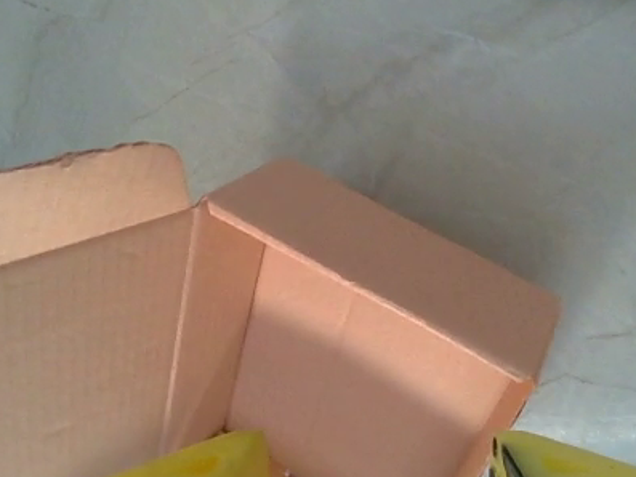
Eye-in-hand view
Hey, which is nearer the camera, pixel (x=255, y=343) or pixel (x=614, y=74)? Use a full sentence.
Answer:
In this photo, of pixel (x=255, y=343) and pixel (x=614, y=74), the one closer to the camera is pixel (x=614, y=74).
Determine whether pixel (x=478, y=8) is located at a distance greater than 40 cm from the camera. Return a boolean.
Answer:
false
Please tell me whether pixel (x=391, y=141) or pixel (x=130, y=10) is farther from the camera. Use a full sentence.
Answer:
Of pixel (x=391, y=141) and pixel (x=130, y=10), the one with the larger depth is pixel (x=130, y=10).
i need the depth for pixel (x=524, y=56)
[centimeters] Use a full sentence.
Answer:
The picture puts pixel (x=524, y=56) at a depth of 19.2 cm.
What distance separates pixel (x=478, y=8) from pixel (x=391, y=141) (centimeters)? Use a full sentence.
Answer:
The estimated distance from pixel (x=391, y=141) to pixel (x=478, y=8) is 5.3 cm.
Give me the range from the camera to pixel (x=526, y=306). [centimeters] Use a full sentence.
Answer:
The distance from the camera to pixel (x=526, y=306) comes out to 17.4 cm.
